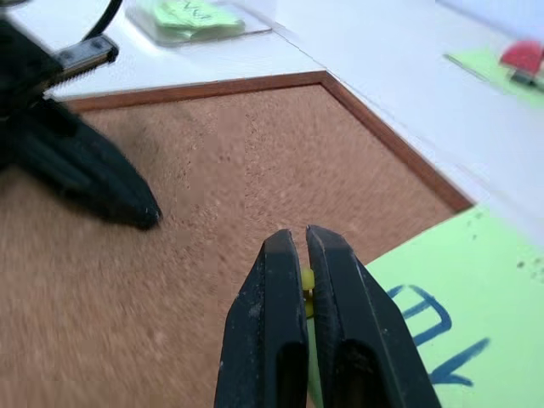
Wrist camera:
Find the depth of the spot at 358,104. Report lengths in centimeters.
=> roughly 26.8 cm
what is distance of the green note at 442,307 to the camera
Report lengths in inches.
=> roughly 6.1 in
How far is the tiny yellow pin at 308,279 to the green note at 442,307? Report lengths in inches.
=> roughly 4.2 in
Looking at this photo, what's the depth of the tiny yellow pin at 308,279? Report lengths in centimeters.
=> roughly 8.1 cm
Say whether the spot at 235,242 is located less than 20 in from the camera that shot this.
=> yes
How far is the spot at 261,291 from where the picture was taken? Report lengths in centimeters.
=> roughly 7.1 cm
